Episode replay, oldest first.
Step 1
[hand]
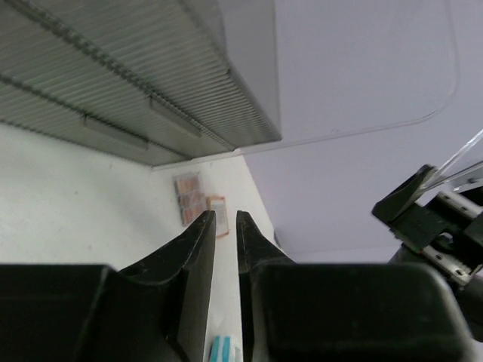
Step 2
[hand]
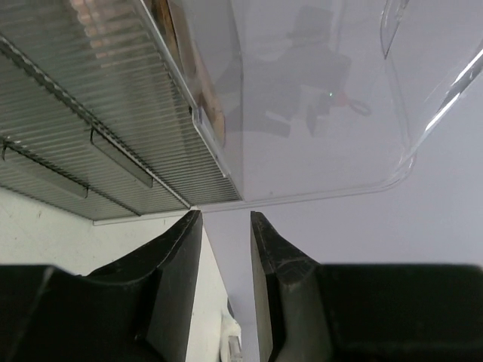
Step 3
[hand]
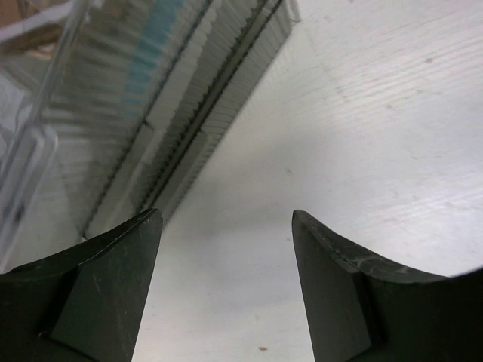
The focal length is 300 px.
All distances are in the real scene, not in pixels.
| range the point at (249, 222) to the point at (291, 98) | 0.10 m |
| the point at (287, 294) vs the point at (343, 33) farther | the point at (287, 294) |
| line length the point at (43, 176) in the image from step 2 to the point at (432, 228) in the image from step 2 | 0.80 m |
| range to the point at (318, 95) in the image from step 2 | 0.38 m |
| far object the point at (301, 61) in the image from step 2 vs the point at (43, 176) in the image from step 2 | the point at (301, 61) in the image from step 2 |
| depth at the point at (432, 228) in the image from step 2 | 0.71 m |
